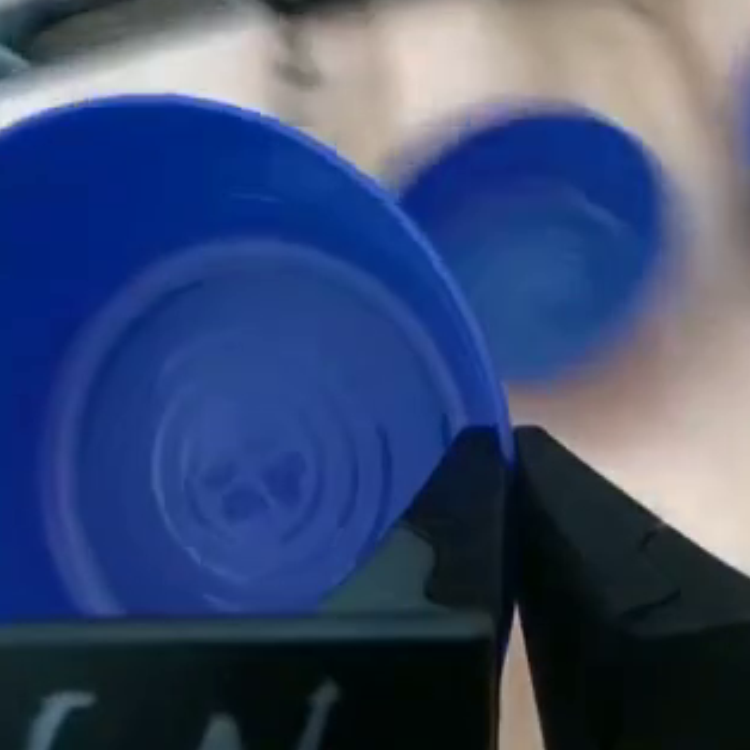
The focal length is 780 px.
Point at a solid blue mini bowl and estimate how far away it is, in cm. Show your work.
Position in the image: (536, 197)
Edge pixels: (490, 117), (620, 340)
Apparent span = √((620 − 490)² + (340 − 117)²) = 258 px
True span ≈ 10.5 cm
Distance from the camera = focal length × true span ÷ apparent span = 780 × 10.5 ÷ 258 = 31.7 cm
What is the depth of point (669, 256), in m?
0.287
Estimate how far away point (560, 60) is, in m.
0.370
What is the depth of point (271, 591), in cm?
13.6
